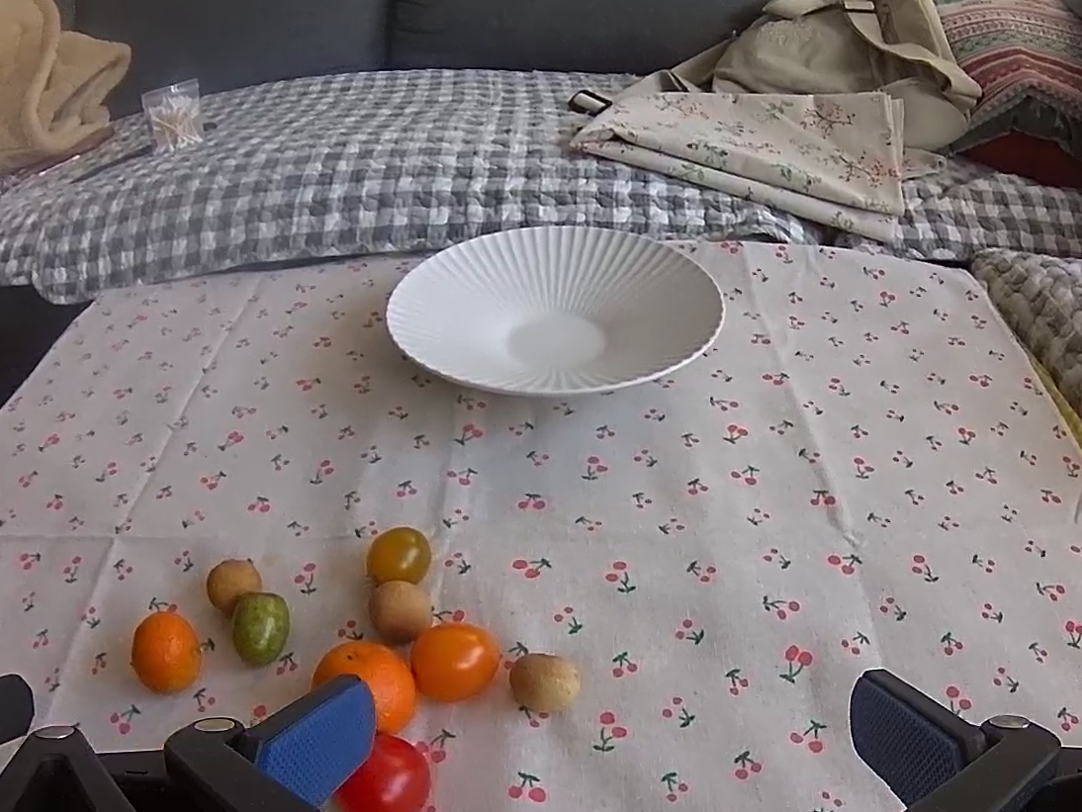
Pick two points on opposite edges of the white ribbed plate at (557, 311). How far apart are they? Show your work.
Actual span ≈ 21.4 cm
Edges: (387, 311), (723, 311)
Span in the image = 723 - 387 = 336 px
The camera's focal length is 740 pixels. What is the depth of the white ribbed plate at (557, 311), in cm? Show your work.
Distance from the camera = focal length * actual span / span in the image = 740 * 21.4 / 336 = 47.1 cm
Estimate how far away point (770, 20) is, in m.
0.804
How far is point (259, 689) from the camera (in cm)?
29.6
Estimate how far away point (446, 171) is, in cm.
58.7
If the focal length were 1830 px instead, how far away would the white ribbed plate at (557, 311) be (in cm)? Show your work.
Distance from the camera = focal length * actual span / span in the image = 1830 * 21.4 / 336 = 116.6 cm
